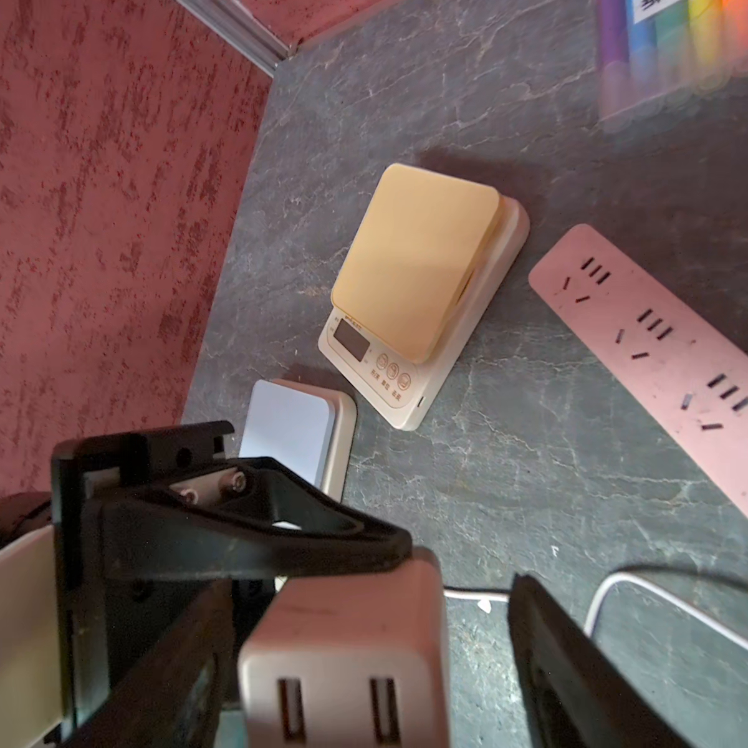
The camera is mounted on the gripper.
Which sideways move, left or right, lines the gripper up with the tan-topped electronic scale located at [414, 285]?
right
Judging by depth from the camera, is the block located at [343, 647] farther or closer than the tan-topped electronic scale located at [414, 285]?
closer
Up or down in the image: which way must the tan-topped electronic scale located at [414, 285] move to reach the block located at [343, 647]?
down
